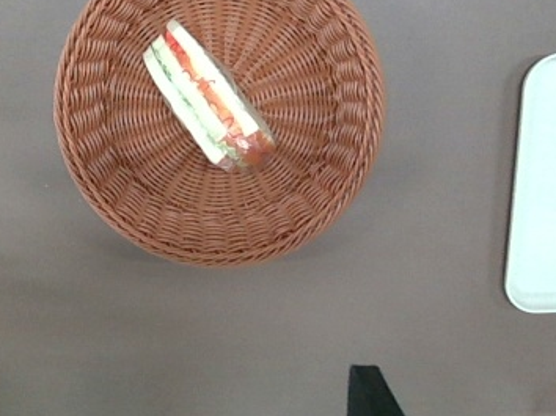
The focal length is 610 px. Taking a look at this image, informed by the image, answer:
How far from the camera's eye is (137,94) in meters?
0.568

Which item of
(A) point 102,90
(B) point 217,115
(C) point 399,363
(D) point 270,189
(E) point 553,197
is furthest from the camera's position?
(C) point 399,363

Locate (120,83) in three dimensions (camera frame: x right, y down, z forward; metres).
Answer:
(-0.150, -0.118, 0.564)

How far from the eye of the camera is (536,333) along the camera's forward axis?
2.240 ft

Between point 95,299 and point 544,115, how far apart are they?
49.0 cm

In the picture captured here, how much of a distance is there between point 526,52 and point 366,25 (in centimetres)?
15.6

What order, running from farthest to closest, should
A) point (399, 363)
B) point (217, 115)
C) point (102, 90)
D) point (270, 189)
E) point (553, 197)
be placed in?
point (399, 363)
point (553, 197)
point (270, 189)
point (102, 90)
point (217, 115)

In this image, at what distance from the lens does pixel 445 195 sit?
0.632 m

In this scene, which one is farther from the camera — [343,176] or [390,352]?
[390,352]

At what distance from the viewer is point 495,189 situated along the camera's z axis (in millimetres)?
634

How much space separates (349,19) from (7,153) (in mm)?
354

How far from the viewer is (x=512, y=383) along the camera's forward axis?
69.8 cm

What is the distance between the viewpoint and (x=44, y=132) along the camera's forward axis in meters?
0.583

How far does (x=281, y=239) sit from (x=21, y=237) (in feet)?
0.889

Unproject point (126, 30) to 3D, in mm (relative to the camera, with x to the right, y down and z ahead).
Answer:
(-140, -164, 545)

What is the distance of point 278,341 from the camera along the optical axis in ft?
2.180

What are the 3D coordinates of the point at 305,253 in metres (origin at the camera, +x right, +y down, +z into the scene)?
(0.027, 0.046, 0.638)

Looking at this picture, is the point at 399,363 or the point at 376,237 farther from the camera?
the point at 399,363

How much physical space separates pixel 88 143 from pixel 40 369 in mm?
271

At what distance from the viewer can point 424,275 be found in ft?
2.149

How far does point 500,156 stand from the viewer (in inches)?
24.61

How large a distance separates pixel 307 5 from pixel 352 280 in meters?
0.284
